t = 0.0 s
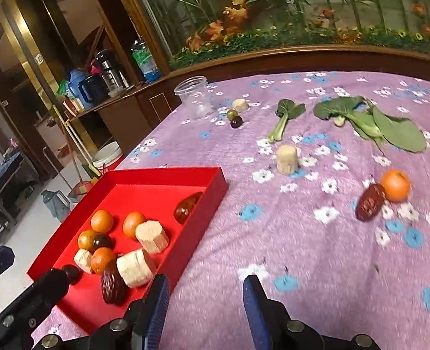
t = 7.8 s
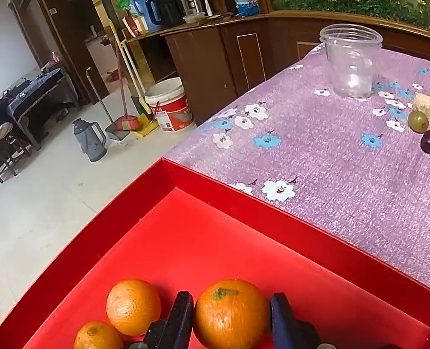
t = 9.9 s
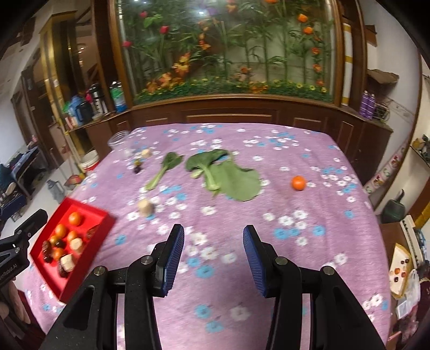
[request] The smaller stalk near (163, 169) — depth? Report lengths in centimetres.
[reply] Approximately 42.9 centimeters
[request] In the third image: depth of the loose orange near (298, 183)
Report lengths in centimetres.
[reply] Approximately 32.4 centimeters
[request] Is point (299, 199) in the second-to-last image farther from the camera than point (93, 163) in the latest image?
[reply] No
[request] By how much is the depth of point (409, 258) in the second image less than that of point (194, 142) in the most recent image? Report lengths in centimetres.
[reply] 39.6 centimeters
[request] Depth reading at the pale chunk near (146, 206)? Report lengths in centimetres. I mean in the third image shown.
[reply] Approximately 31.0 centimeters
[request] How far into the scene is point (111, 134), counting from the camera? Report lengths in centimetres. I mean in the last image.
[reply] Approximately 132.0 centimeters
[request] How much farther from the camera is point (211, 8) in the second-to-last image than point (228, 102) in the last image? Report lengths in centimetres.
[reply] 22.2 centimeters
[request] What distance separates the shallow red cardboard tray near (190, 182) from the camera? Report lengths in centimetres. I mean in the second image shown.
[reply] Approximately 20.7 centimeters
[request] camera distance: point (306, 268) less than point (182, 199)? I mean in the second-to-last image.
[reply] Yes
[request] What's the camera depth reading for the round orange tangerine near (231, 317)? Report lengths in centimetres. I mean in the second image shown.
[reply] Approximately 9.4 centimeters
